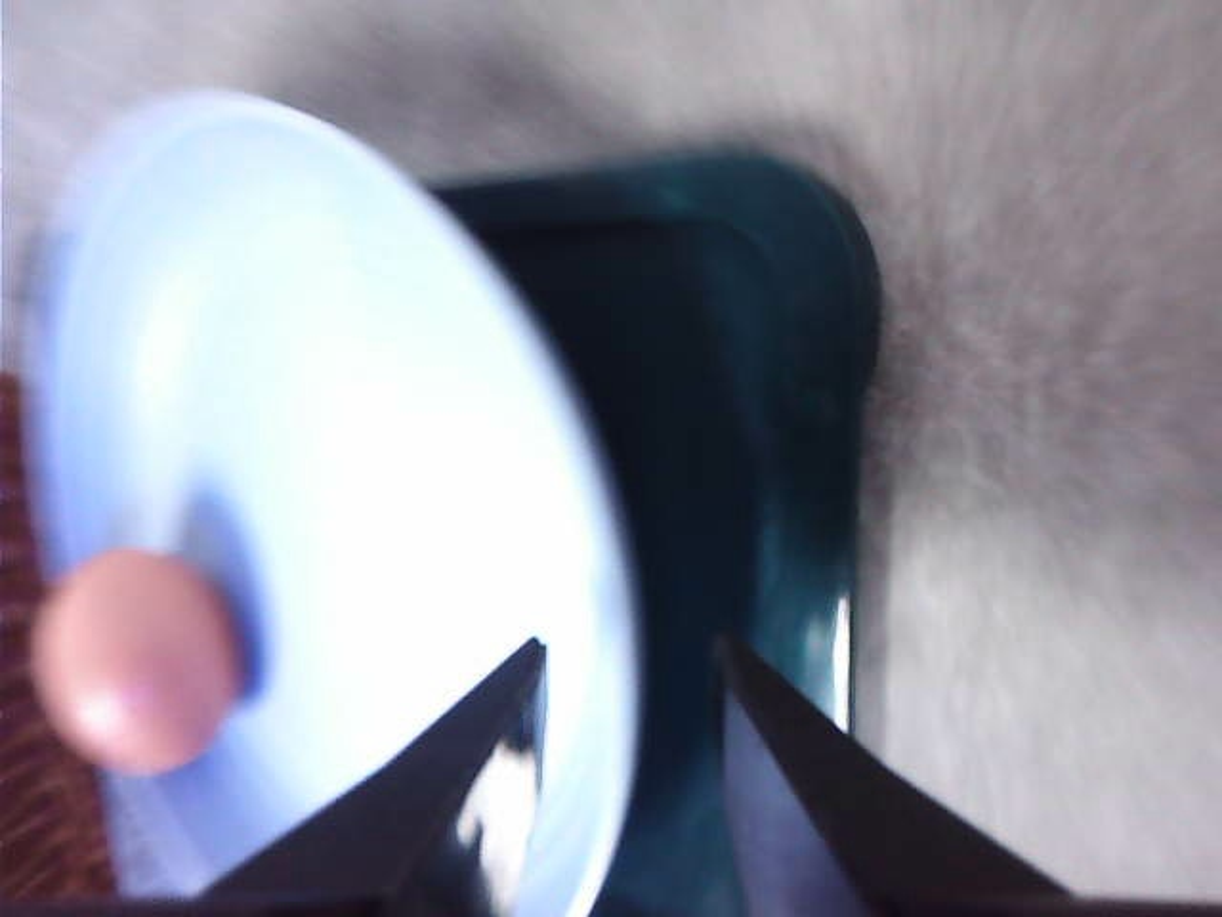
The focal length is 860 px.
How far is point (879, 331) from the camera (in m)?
0.134
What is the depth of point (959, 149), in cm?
12.3
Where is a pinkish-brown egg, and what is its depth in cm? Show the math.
Location: (134, 654)
Endpoints: (135, 551), (135, 772)
Apparent span = 772 − 551 = 221 px
True span ≈ 5.5 cm
Distance = focal length × true span / apparent span = 860 × 5.5 / 221 = 21.4 cm
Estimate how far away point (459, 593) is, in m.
0.185
